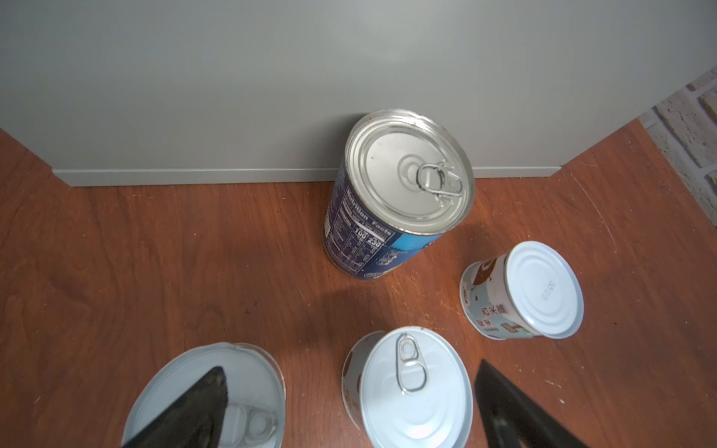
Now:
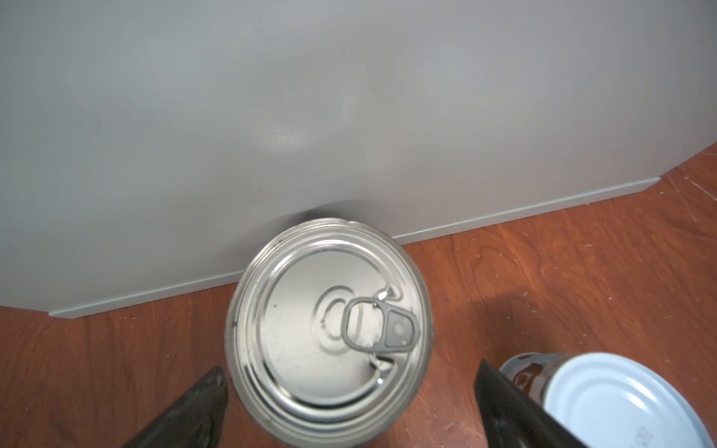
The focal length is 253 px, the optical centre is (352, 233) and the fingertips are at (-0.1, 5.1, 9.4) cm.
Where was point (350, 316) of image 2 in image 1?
[421, 173]
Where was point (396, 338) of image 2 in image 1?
[451, 188]
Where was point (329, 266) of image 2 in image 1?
[407, 141]
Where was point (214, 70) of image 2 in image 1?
out of view
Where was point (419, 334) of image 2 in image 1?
[465, 188]
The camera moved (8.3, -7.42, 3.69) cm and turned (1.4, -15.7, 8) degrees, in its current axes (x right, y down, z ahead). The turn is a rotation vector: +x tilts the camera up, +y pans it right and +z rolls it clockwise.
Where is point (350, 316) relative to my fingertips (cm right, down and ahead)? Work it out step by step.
Same point in image 1: (421, 173)
Lens distortion: small
Corrected for the turn = (421, 173) rotated by (-1.4, 15.7, -8) degrees = (492, 158)
Disparity in y = 158 − 316 = -158 px
Pixels from centre = 158 − 233 = -75 px
Depth = (focal length × move down − pixels from centre × move ahead) / disparity = (253 × (-7.42) − (-75) × 3.69) / (-158) = (-1877.26 − (-276.75)) / (-158) = -1600.51 / (-158) = 10.1 cm
Right of the camera ≈ -0.1 cm
Down from the camera ≈ 3.1 cm
From the fingertips = (right, down, depth) − fingertips = (-0.1, 3.1, 10.1) − (-0.1, 5.1, 9.4) = (0.0, -2.0, 0.7) cm
If I closed now, would that point be between the fingertips? no
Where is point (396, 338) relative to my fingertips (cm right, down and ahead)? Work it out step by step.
Same point in image 1: (451, 188)
Lens distortion: small
Corrected for the turn = (451, 188) rotated by (-1.4, 15.7, -8) degrees = (533, 167)
Disparity in y = 167 − 338 = -171 px
Pixels from centre = 167 − 233 = -66 px
Depth = (focal length × move down − pixels from centre × move ahead) / disparity = (253 × (-7.42) − (-66) × 3.69) / (-171) = (-1877.26 − (-243.54)) / (-171) = -1633.72 / (-171) = 9.6 cm
Right of the camera ≈ 1.7 cm
Down from the camera ≈ 3.7 cm
From the fingertips = (right, down, depth) − fingertips = (1.7, 3.7, 9.6) − (-0.1, 5.1, 9.4) = (1.8, -1.4, 0.2) cm
If I closed now, would that point be between the fingertips? maybe
